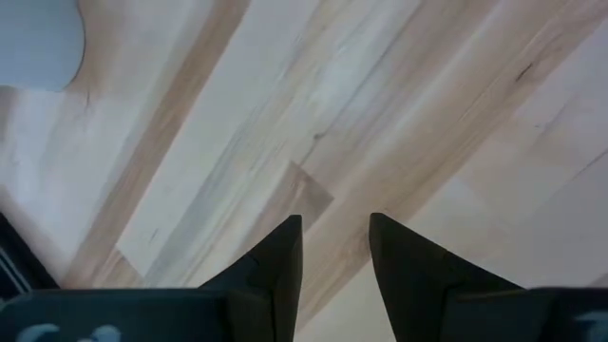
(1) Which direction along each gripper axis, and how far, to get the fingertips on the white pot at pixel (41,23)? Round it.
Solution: Move the gripper 0.23 m left, 0.09 m up and 0.18 m forward.
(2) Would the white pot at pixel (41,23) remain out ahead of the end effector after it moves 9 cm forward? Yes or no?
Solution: Yes
